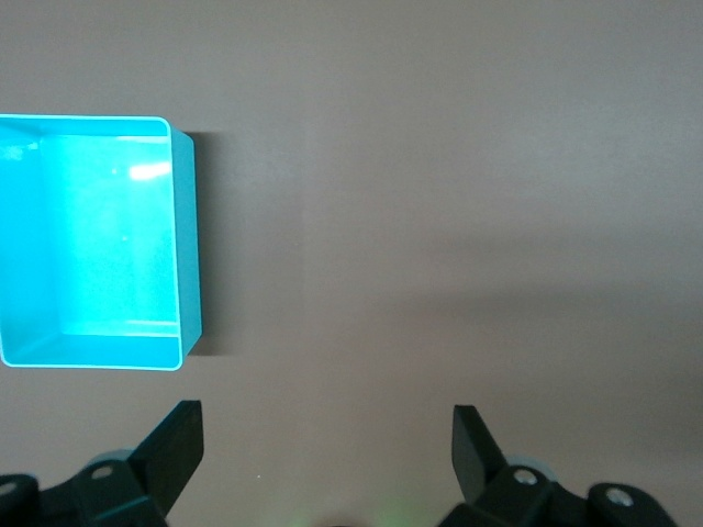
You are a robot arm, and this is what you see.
Looking through the camera, the surface at (115, 20) is about 57.8cm away.
In the real scene, the surface at (92, 190) and the surface at (115, 20) are separated by 23.7cm, point to point.
Relative to the camera, the surface at (92, 190) sits at a depth of 62.0cm.
Between the surface at (551, 110) and the surface at (80, 401), the distance is 84.5cm.
distance from the surface at (321, 191) to the surface at (683, 250) is roughly 54.9cm
Judging by eye, the surface at (321, 191) is 61.9cm from the camera.
From the viewpoint of this photo, the surface at (683, 250) is 63.2cm away.
